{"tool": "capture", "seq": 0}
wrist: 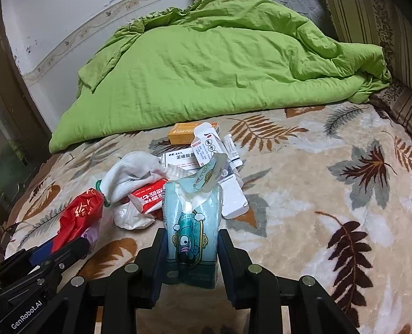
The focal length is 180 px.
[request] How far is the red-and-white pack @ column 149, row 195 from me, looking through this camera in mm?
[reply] 219 millimeters
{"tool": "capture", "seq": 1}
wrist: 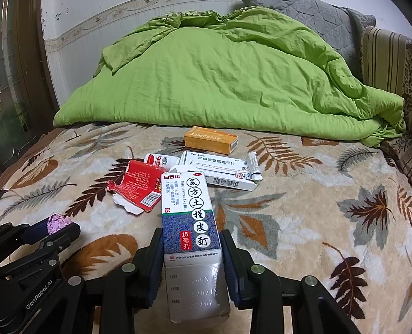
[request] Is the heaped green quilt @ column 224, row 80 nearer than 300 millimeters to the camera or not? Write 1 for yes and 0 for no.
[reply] 0
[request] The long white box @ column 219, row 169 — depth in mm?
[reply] 268 millimeters
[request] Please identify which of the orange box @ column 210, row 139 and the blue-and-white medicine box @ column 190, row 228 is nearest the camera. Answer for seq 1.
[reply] the blue-and-white medicine box
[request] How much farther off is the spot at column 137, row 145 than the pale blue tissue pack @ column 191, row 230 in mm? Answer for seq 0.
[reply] 308 millimeters
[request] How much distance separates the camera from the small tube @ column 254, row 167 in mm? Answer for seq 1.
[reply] 264 millimeters
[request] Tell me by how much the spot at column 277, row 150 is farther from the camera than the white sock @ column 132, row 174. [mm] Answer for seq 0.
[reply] 66 millimeters
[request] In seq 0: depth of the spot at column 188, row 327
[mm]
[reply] 113 millimeters
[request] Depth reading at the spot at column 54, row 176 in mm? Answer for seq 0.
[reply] 427 millimeters
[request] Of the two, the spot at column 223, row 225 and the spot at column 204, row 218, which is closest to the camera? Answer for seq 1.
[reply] the spot at column 204, row 218
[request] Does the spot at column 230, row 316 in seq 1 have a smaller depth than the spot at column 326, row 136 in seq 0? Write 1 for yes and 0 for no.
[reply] 1
